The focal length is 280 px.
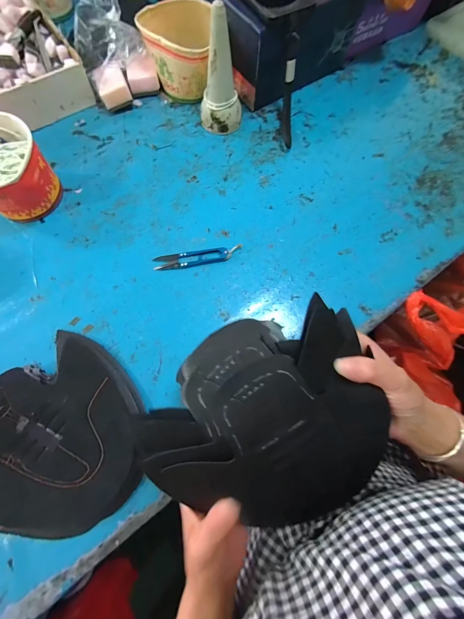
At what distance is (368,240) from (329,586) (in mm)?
388

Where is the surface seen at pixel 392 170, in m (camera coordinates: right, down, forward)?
(0.261, -0.226, 0.450)

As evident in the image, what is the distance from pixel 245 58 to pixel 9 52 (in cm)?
36.5

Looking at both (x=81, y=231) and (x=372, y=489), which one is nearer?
(x=372, y=489)

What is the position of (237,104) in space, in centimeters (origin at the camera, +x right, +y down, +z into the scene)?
(0.9, -32.9, 44.3)

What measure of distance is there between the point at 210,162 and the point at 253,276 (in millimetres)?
211

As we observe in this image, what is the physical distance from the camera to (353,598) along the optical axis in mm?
177

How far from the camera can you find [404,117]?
0.483 meters

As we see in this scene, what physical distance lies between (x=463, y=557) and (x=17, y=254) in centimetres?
55.4

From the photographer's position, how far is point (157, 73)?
469 millimetres

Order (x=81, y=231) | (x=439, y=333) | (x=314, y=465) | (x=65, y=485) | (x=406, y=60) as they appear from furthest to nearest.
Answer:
1. (x=406, y=60)
2. (x=81, y=231)
3. (x=439, y=333)
4. (x=65, y=485)
5. (x=314, y=465)

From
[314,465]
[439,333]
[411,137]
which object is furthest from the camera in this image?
[411,137]

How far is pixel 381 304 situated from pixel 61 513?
445mm

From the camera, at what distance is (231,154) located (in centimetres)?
45.4

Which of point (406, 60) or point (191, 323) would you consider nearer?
point (191, 323)

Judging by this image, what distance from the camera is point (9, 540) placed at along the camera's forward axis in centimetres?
29.0

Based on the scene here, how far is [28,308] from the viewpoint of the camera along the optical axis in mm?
371

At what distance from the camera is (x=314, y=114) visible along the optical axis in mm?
480

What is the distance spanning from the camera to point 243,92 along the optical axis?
1.555 ft

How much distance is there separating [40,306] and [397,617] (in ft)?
1.473

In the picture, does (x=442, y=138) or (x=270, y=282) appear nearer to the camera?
(x=270, y=282)

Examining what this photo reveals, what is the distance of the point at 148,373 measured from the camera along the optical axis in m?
0.344

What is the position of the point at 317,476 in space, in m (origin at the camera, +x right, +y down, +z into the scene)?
(0.078, 0.153, 0.253)
